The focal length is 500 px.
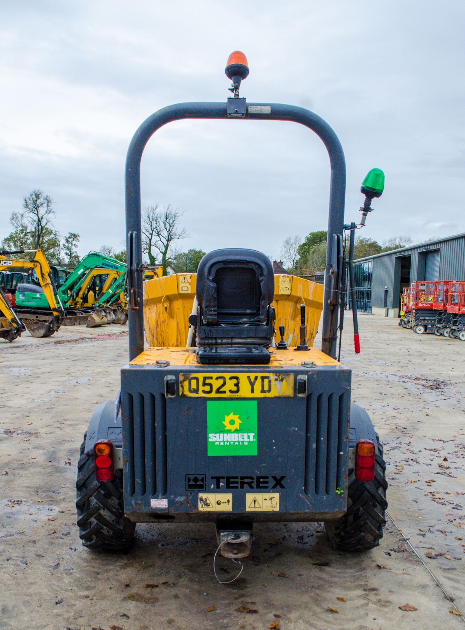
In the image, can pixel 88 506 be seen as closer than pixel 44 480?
Yes

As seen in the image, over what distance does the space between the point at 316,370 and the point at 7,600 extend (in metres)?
2.29

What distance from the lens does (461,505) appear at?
4473mm

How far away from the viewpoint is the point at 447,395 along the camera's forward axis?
9.34 metres

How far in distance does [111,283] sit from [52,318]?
27.0 feet

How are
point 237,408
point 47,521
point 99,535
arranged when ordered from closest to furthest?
point 237,408
point 99,535
point 47,521

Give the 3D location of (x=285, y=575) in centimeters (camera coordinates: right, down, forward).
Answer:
(35, 172, 330)

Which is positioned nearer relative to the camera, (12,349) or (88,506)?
(88,506)

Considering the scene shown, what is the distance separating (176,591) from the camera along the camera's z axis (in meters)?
3.11

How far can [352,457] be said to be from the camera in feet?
10.5

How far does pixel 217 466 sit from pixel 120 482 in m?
0.78

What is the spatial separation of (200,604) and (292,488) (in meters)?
0.90

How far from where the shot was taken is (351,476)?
3.25 metres

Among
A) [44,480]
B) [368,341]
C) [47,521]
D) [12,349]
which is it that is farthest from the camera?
[368,341]

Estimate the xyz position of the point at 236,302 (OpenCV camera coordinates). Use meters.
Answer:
(0.03, -0.08, 3.26)

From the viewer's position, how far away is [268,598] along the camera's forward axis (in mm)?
3049

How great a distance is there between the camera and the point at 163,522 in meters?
3.13

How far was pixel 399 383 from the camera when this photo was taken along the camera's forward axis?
1038 cm

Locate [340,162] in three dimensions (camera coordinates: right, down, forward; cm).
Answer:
(80, -112, 370)

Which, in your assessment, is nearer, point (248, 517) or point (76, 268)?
point (248, 517)

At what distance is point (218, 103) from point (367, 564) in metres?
3.40

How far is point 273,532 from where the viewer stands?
13.0 feet

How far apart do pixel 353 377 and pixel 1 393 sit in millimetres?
6847
